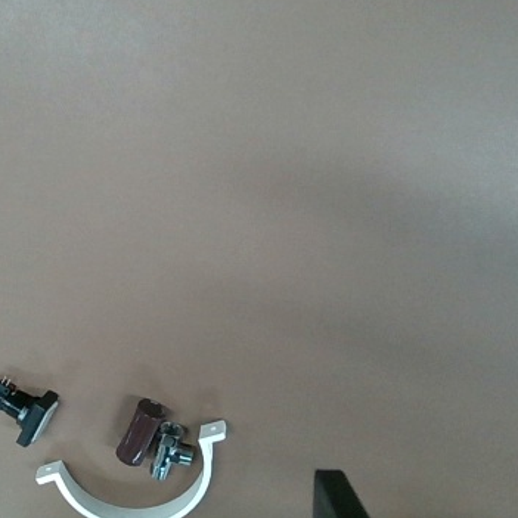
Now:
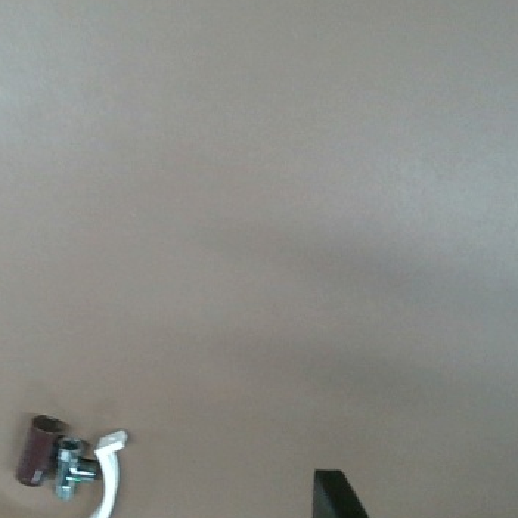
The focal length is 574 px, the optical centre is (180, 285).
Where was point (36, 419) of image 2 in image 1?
[140, 403]
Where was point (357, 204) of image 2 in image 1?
[494, 221]
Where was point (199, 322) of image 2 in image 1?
[314, 324]
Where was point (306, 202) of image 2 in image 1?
[441, 215]
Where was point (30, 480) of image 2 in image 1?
[130, 459]
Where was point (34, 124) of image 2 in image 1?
[172, 112]
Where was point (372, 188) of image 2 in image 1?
[513, 206]
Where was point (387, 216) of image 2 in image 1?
out of view
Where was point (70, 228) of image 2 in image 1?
[195, 220]
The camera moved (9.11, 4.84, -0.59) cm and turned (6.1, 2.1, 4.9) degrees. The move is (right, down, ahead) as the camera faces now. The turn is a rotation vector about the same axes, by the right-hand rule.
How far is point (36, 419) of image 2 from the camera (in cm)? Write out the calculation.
Same point in image 1: (140, 403)
Lens distortion: small
With the camera's turn undone = (140, 403) rotated by (-6.1, -2.1, -4.9) degrees = (131, 473)
Parallax in x = 131 − 36 = 95 px
Pixels from centre = 131 − 180 = -49 px
Depth = (focal length × move right − pixels from centre × move ahead) / parallax = (574 × 9.11 − (-49) × (-0.59)) / 95 = (5229.14 − 28.91) / 95 = 5200.23 / 95 = 54.7 cm
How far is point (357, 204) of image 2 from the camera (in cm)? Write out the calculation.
Same point in image 1: (494, 221)
Lens distortion: small
With the camera's turn undone = (494, 221) rotated by (-6.1, -2.1, -4.9) degrees = (461, 258)
Parallax in x = 461 − 357 = 104 px
Pixels from centre = 461 − 180 = 281 px
Depth = (focal length × move right − pixels from centre × move ahead) / parallax = (574 × 9.11 − 281 × (-0.59)) / 104 = (5229.14 − (-165.79)) / 104 = 5394.93 / 104 = 51.9 cm
